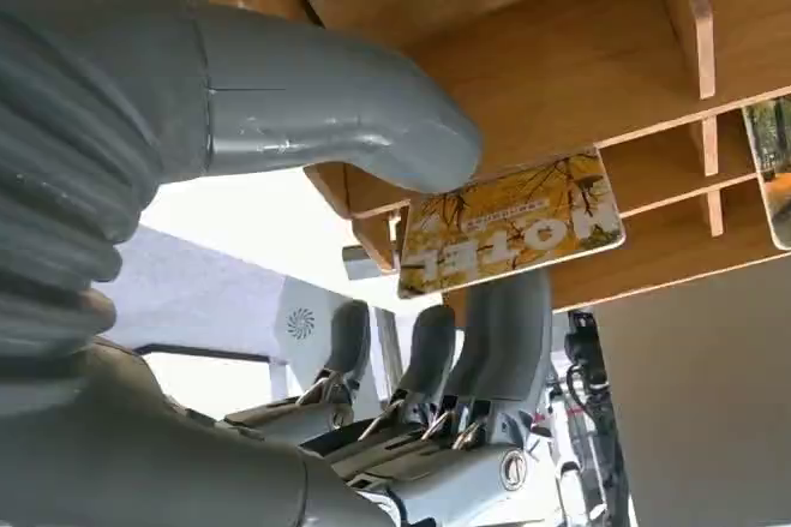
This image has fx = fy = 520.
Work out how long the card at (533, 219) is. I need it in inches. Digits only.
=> 2
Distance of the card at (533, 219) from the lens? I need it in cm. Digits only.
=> 13
